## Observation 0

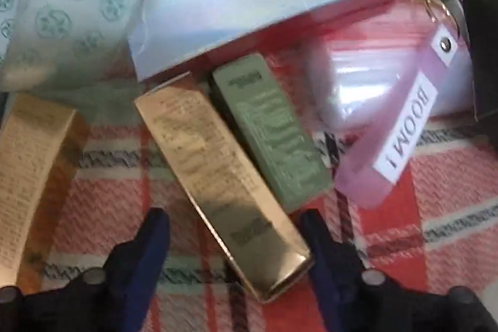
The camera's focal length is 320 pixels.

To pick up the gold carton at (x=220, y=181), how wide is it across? 2.3 cm
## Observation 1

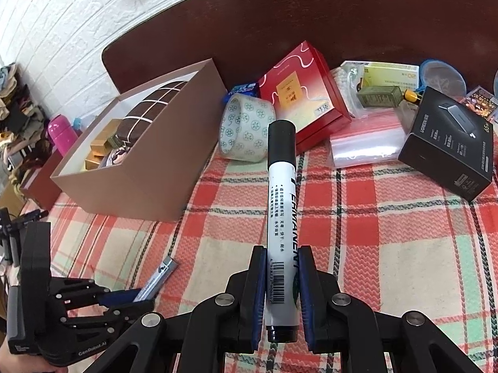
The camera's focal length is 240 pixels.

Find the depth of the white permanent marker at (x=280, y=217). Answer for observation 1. 12.0 cm
